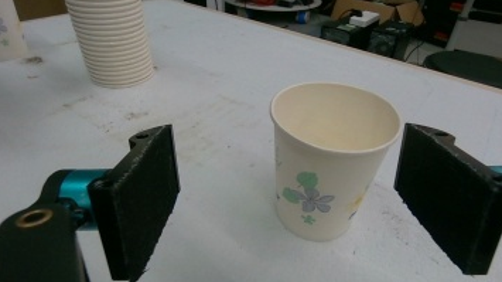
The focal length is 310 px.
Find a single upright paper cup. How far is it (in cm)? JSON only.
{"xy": [334, 163], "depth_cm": 14.6}
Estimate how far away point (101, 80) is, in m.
0.338
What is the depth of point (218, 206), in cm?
21.5
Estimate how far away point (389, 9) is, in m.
2.141
